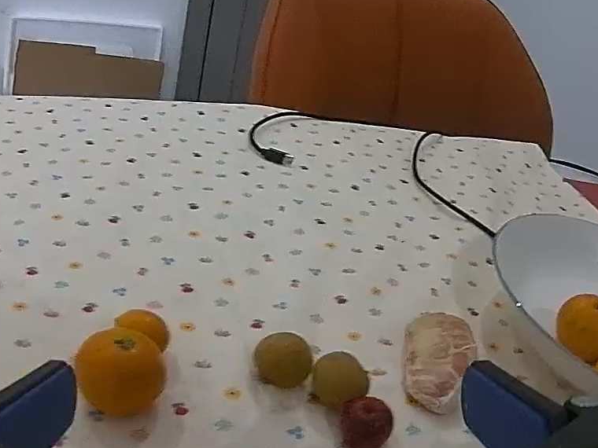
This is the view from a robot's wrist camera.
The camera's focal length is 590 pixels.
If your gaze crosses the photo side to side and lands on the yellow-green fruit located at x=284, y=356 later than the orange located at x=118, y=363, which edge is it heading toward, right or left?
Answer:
right
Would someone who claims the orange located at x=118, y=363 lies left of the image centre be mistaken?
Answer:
no
